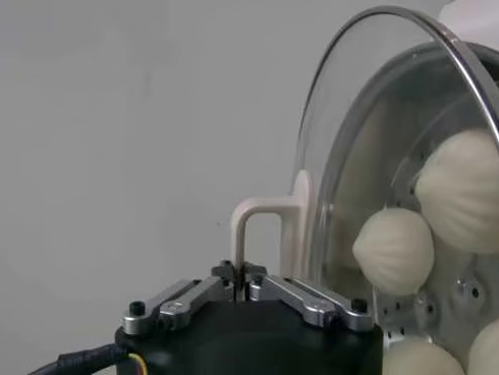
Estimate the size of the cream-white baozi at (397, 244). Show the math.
Physical size ≈ 7.4 cm
Edge pixels: (376, 288), (414, 212)
Apparent size = √((414 - 376)² + (288 - 212)²) = 85 px
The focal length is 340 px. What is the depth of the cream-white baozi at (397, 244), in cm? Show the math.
Depth = focal length · physical size / apparent size = 340 · 7.4 / 85 = 29.6 cm
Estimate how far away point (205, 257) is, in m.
0.577
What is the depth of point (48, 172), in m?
0.558
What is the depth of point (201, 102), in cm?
52.7
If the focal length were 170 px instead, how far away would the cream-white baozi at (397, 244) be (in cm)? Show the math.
Depth = focal length · physical size / apparent size = 170 · 7.4 / 85 = 14.8 cm
